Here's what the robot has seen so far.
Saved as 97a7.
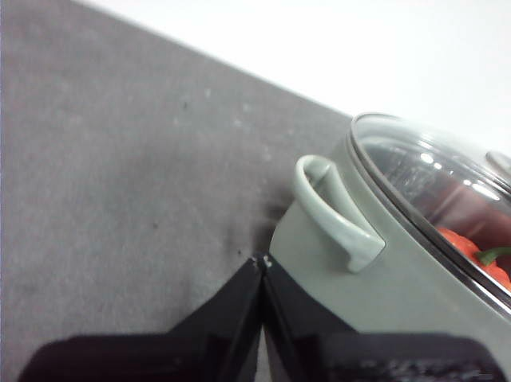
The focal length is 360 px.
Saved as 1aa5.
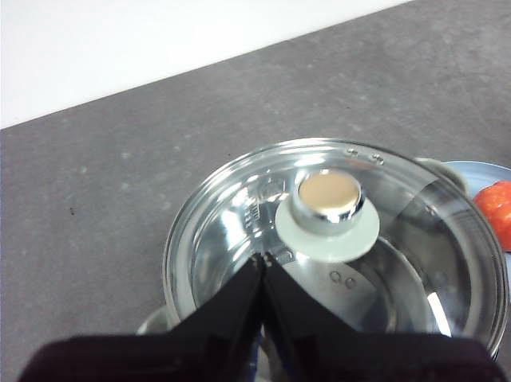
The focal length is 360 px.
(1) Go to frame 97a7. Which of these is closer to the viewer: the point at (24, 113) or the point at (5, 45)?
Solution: point at (24, 113)
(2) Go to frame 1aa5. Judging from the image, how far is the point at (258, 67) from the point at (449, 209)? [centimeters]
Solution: 56.4
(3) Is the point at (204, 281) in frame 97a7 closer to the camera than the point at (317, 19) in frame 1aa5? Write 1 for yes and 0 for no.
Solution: 1
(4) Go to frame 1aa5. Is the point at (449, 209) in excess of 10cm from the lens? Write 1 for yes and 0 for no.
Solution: 1
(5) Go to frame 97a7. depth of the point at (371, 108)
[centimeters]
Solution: 85.1
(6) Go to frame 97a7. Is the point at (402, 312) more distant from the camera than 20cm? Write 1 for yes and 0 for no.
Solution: 0
